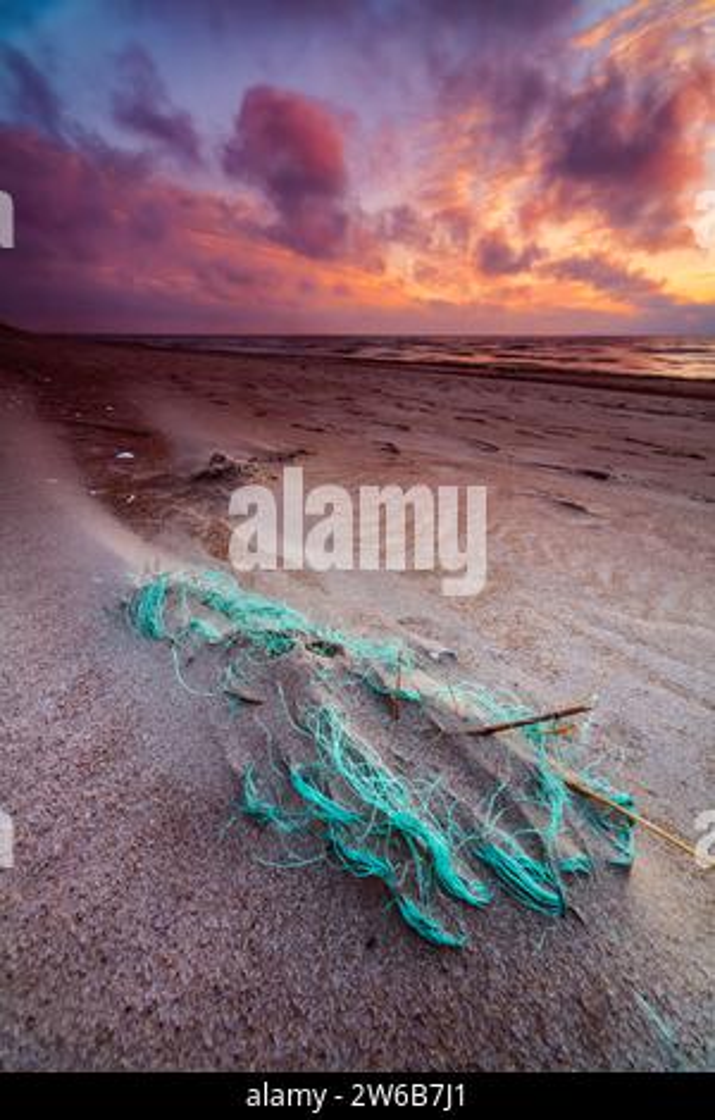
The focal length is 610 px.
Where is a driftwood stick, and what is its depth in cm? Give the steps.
Position in the image: (623, 811)
Edges: (551, 763), (697, 854)
Apparent span = √((697 − 551)² + (854 − 763)²) = 172 px
Real span ≈ 19.5 cm
Depth = focal length × real span ÷ apparent span = 610 × 19.5 ÷ 172 = 69.2 cm
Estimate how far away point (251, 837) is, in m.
0.61
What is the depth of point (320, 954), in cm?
53.4
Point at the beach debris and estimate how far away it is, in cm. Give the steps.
Position in the image: (389, 756)
Edges: (127, 608), (628, 866)
Apparent span = √((628 − 127)² + (866 − 608)²) = 564 px
Real span ≈ 63.4 cm
Depth = focal length × real span ÷ apparent span = 610 × 63.4 ÷ 564 = 68.6 cm
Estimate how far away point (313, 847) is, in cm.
60.8
